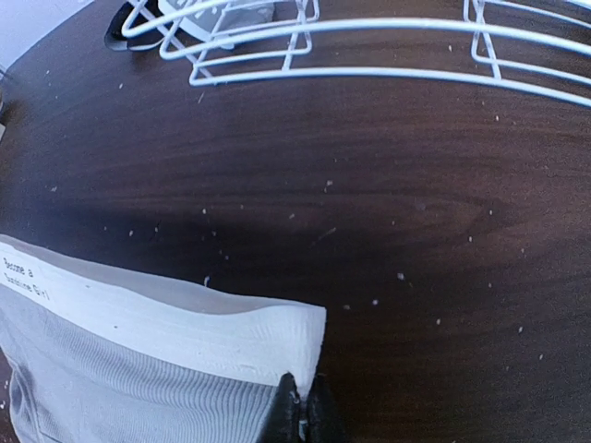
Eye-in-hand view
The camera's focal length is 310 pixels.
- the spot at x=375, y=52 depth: 17.0 cm.
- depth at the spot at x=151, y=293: 13.5 cm.
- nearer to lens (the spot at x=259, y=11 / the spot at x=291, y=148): The spot at x=291, y=148.
